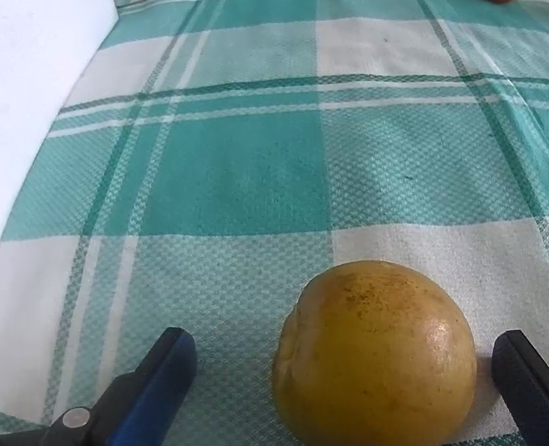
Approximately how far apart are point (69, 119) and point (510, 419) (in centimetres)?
25.4

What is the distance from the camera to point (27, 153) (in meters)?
0.189

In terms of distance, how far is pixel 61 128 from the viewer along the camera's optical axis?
0.688 ft

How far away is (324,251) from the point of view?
13.6 centimetres

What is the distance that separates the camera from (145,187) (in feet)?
0.549

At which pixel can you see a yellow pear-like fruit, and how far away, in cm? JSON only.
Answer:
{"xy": [376, 364], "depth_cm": 7.2}

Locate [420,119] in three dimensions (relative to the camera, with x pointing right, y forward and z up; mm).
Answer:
(65, 170, 47)

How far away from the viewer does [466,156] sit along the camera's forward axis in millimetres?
155

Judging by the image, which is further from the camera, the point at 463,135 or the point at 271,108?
the point at 271,108

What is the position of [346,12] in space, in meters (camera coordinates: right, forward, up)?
(0.046, 0.251, 0.147)

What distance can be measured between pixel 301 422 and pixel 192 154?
5.04 inches

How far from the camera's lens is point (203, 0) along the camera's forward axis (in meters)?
0.299

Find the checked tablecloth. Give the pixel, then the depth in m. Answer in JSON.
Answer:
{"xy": [411, 157], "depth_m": 0.157}

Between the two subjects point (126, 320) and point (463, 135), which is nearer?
point (126, 320)

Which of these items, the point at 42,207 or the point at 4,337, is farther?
the point at 42,207

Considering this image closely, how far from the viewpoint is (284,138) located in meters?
0.173

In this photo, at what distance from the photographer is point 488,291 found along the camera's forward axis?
0.116 metres

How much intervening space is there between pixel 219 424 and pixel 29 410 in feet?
0.238

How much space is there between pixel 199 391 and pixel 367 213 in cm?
8.4
